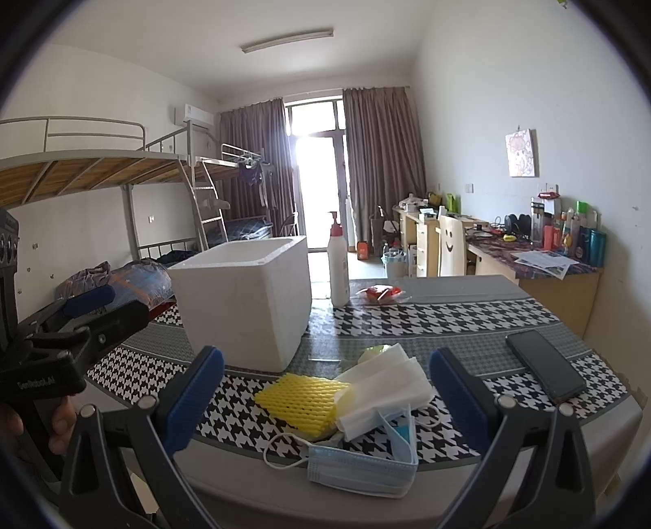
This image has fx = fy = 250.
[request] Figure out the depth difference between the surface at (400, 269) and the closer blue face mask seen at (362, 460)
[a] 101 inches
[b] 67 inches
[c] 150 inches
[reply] [a]
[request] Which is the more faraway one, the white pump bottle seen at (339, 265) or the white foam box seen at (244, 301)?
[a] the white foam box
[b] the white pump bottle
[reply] [b]
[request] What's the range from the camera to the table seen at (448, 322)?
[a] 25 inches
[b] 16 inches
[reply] [b]
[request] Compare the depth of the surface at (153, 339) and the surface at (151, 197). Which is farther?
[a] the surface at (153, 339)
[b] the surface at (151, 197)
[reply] [b]
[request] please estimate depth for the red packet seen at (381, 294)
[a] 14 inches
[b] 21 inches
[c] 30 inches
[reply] [b]
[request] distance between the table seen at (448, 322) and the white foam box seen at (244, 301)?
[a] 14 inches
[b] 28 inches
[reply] [a]
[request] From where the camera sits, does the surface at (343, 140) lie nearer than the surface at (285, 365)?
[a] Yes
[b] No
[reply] [b]
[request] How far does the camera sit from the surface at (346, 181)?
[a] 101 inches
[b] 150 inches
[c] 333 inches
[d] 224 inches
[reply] [b]
